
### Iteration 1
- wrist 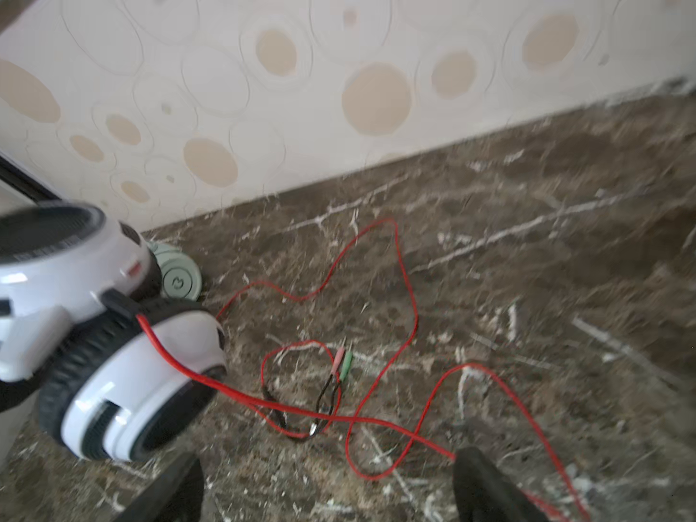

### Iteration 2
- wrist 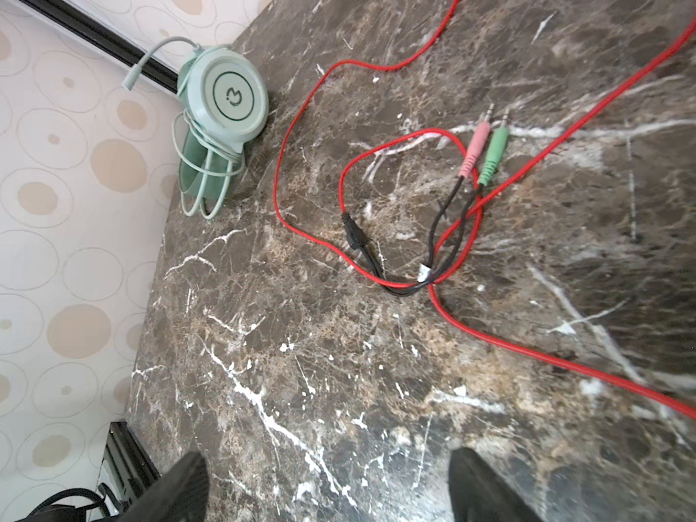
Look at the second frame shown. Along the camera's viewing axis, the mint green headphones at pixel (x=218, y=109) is 39.5 centimeters out.
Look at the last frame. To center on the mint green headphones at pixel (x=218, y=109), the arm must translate left.
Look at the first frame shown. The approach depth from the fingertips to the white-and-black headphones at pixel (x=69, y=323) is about 7.6 centimeters.
